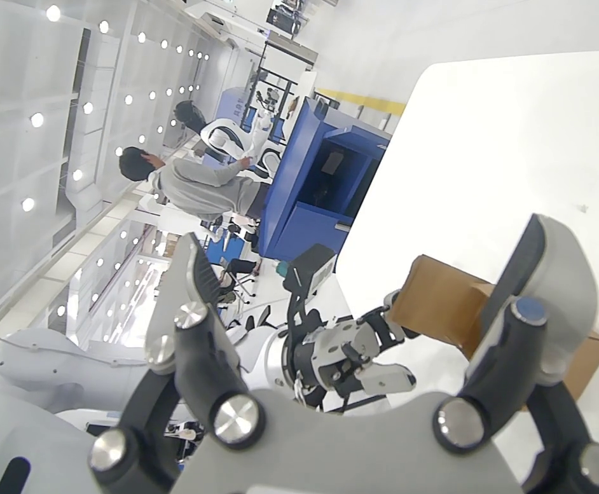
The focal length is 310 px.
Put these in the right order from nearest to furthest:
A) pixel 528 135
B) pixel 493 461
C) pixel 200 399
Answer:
1. pixel 493 461
2. pixel 200 399
3. pixel 528 135

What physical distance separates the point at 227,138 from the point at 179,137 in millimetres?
5112

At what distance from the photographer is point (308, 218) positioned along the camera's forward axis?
1180mm

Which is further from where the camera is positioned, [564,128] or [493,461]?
[564,128]

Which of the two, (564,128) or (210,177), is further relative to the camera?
(210,177)

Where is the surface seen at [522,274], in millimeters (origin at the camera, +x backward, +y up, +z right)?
(-74, -8, 60)

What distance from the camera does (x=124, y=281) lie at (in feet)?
19.808

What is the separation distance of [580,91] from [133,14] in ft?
24.341

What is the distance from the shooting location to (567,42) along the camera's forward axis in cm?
95.7

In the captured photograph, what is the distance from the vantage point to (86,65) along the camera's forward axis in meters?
4.911

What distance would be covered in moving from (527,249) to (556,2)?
1767mm

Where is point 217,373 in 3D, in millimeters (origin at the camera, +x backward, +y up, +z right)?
(-77, -29, -18)

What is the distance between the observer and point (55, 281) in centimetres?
522.0

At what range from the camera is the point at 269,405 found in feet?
0.219

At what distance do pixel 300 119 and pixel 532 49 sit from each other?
3.553 ft

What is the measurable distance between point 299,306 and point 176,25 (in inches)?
296.61

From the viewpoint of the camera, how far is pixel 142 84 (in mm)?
5967

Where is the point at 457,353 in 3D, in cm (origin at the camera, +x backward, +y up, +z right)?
(-40.2, -14.7, 21.8)

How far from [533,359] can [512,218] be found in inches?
14.93

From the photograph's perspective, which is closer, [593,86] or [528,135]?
[593,86]

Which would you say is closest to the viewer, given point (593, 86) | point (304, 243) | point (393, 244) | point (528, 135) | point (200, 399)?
point (200, 399)

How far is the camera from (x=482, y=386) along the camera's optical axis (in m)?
0.063

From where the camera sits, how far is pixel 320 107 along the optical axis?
1143 mm
